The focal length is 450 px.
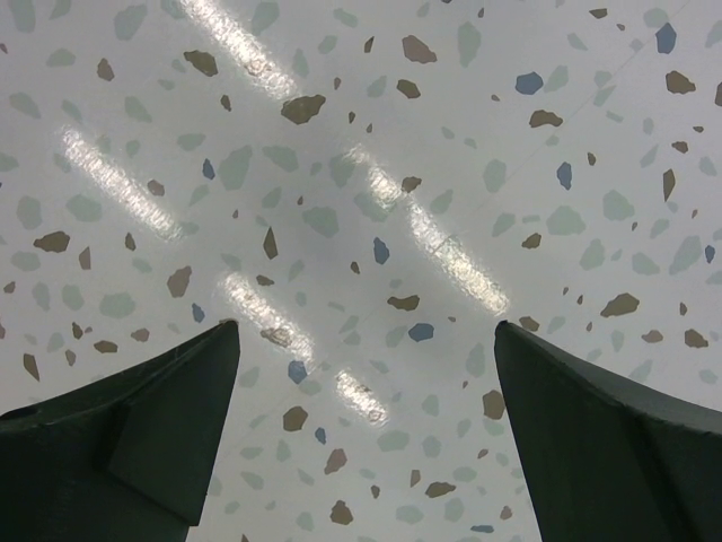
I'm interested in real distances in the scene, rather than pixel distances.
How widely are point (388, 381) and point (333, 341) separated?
0.044 m

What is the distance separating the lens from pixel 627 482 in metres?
0.073

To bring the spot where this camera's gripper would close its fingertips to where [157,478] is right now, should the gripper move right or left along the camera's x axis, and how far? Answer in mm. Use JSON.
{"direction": "left", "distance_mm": 43}

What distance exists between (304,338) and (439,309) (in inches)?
3.36

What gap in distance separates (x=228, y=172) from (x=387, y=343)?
0.139 m

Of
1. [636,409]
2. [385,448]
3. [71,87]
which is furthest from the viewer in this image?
[385,448]

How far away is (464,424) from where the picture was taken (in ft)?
0.960

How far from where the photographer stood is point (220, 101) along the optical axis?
0.798ft

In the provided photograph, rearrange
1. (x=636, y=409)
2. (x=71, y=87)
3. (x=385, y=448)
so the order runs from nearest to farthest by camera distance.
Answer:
(x=636, y=409) < (x=71, y=87) < (x=385, y=448)

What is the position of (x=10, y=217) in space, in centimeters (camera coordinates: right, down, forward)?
(-20.5, -3.5, 25.0)

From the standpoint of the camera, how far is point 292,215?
258 millimetres

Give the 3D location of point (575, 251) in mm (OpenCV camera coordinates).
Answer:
(127, -16, 272)

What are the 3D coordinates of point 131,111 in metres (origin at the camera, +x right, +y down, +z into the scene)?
(-0.131, -0.092, 0.242)

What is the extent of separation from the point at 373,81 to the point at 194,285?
157 millimetres

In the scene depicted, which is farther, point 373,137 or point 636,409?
point 373,137

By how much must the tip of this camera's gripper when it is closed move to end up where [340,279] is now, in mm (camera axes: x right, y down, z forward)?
(-17, -17, 118)

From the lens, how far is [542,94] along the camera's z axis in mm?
251

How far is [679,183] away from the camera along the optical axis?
0.266m

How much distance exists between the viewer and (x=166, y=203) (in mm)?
253

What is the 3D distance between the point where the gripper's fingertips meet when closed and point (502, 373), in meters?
0.046

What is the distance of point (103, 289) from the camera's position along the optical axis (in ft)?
0.857

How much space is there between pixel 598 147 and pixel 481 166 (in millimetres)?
71

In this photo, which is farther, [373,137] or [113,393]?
[373,137]

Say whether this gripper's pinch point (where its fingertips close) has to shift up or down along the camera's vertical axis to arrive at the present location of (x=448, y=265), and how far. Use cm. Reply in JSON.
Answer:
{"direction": "up", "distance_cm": 2.5}

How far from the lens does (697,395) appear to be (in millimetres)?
297

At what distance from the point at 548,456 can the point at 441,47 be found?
21.9cm

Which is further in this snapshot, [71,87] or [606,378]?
[71,87]
